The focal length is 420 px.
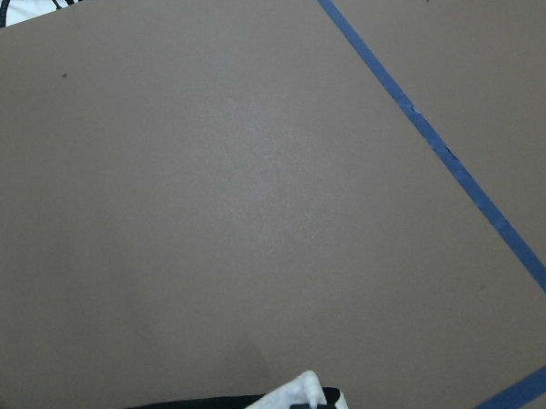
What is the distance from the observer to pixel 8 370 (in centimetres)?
22.8

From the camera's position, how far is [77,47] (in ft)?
1.112

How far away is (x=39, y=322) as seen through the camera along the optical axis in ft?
0.785

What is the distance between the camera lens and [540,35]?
0.324 m

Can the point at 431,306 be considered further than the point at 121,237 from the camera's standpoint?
No

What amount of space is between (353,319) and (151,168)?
16.0 cm

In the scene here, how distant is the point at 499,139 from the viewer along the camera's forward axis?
282 mm

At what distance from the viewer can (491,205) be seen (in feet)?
0.850

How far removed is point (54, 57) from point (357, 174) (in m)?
0.255

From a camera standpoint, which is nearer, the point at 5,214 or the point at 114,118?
the point at 5,214

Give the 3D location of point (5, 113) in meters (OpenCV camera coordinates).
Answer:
(-0.196, -0.067, 0.311)

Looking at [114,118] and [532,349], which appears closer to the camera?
[532,349]

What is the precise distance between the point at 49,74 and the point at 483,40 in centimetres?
33.5

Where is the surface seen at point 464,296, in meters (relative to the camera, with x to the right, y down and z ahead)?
(0.106, 0.051, 0.235)

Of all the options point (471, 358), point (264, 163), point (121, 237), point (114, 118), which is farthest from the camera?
point (114, 118)

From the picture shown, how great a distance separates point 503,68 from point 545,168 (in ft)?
0.289

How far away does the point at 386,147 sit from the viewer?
0.927 feet

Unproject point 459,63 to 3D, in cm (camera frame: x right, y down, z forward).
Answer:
(13.9, -10.5, 31.4)

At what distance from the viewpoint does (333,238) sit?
10.02 inches

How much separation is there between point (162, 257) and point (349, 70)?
19.1 centimetres

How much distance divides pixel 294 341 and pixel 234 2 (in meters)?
0.279

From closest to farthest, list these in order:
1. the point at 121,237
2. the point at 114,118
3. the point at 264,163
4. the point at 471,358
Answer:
the point at 471,358 < the point at 121,237 < the point at 264,163 < the point at 114,118

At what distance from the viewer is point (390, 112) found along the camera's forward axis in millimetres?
296
